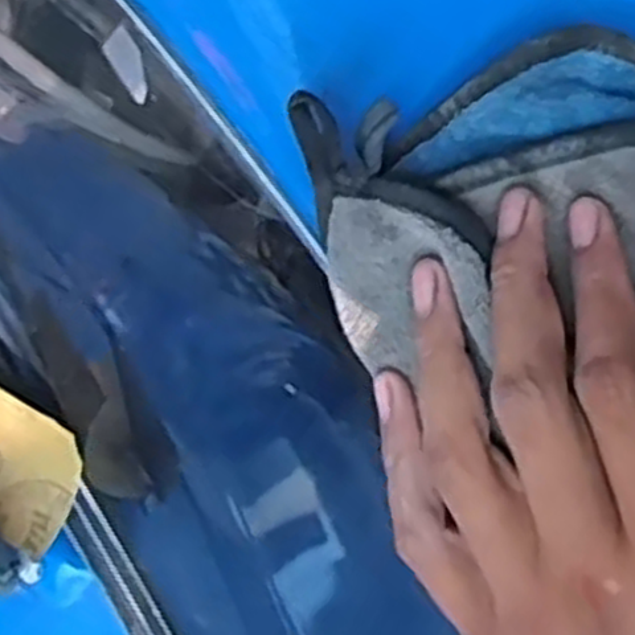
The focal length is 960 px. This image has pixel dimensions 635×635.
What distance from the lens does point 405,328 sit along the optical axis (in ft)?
1.071

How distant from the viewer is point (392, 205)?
318 millimetres

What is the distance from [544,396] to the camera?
0.281 metres

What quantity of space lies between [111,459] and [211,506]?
149 mm

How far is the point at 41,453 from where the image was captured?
66.8 centimetres

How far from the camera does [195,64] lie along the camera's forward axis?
1.257ft

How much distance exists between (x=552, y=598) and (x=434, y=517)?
4.5 cm

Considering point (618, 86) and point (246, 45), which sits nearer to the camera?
point (618, 86)

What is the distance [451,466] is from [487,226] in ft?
0.255

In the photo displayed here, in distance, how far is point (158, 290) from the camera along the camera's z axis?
1013mm

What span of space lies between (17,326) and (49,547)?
141 millimetres

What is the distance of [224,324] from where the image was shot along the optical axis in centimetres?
105.3

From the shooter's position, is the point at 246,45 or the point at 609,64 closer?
the point at 609,64

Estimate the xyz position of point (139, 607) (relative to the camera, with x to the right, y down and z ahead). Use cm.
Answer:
(-10.5, 17.1, 63.6)

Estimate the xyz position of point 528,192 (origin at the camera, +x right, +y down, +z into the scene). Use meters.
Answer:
(0.070, -0.041, 0.309)

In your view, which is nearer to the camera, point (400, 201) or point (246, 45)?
point (400, 201)

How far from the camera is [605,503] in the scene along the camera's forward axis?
0.279 metres

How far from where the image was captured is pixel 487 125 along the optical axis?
31.9cm

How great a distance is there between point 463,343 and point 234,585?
0.518 m

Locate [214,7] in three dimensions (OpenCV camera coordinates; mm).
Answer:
(-41, -124, 373)

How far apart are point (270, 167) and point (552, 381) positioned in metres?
0.144
